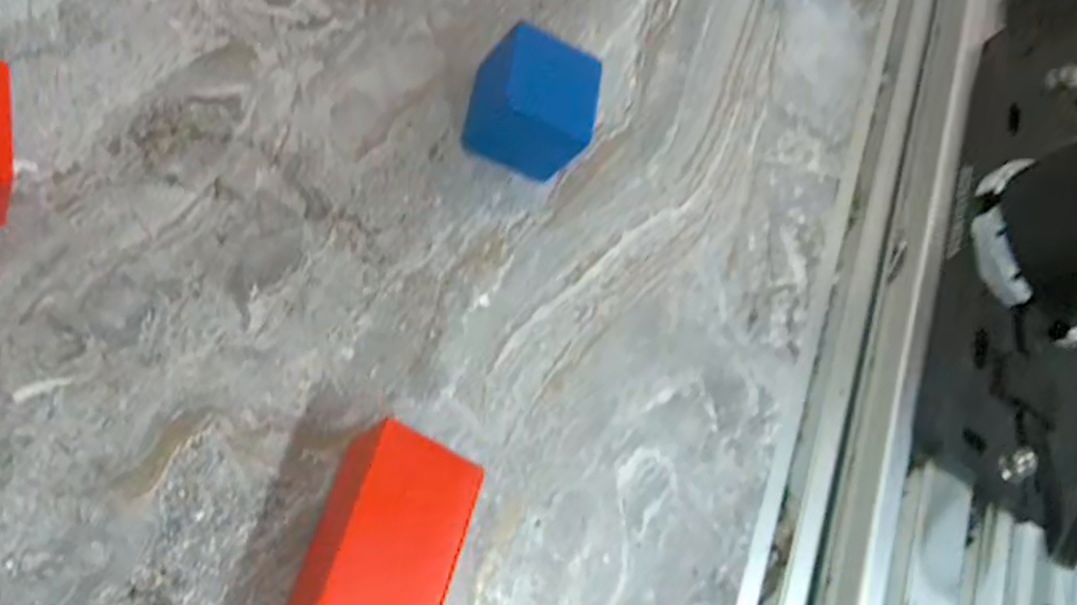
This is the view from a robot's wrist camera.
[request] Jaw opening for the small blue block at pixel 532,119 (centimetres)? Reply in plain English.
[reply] Somewhere near 3.8 centimeters.
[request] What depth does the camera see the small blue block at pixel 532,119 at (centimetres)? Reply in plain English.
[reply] Estimated at 31.4 centimeters.
